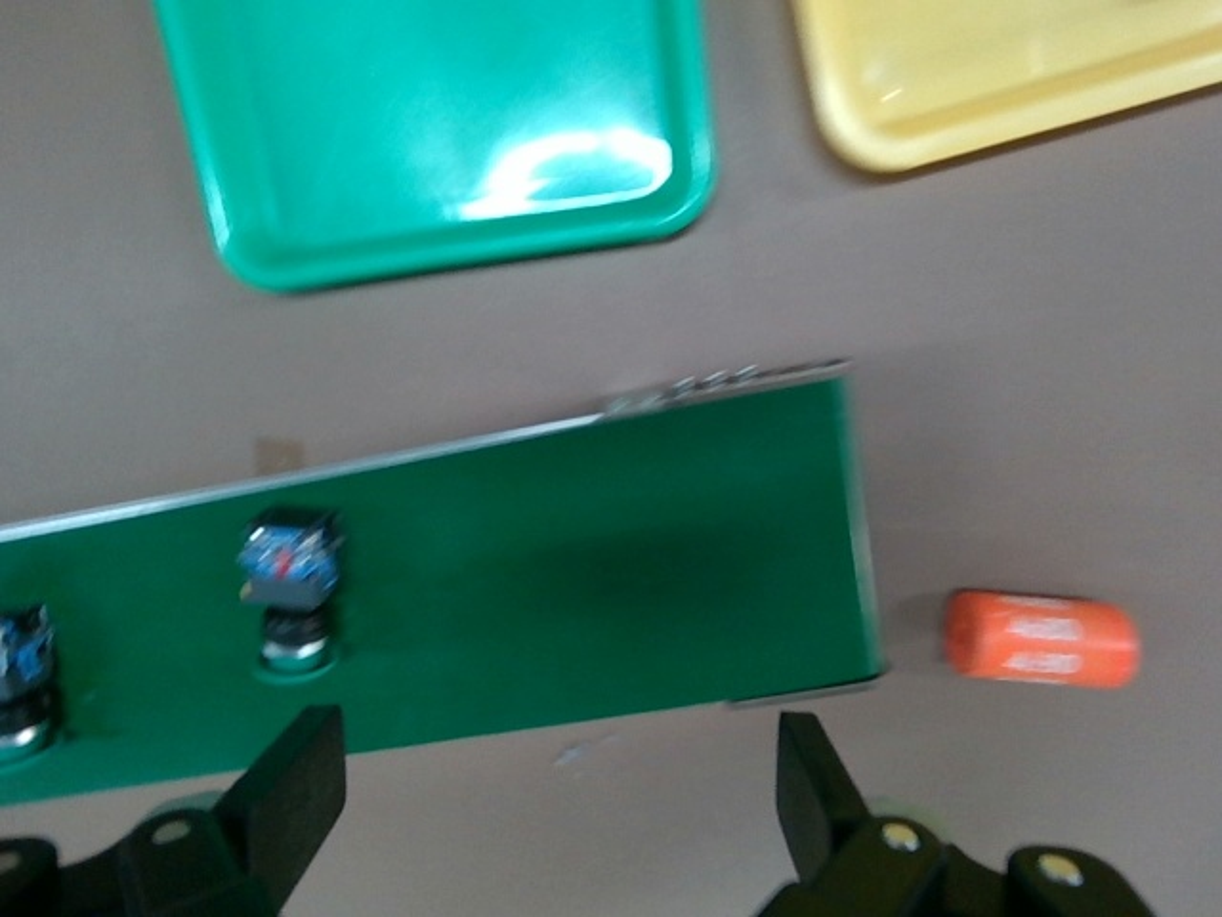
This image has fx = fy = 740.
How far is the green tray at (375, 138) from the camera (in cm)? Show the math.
Actual size: about 25.5 cm
Opposite edges: (191, 145), (711, 145)
Size in the image = 711 - 191 = 520 px
Distance = focal length * actual size / size in the image = 740 * 25.5 / 520 = 36.3 cm
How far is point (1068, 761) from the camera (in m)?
0.443
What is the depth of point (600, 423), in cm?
33.5
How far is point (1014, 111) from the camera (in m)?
0.338
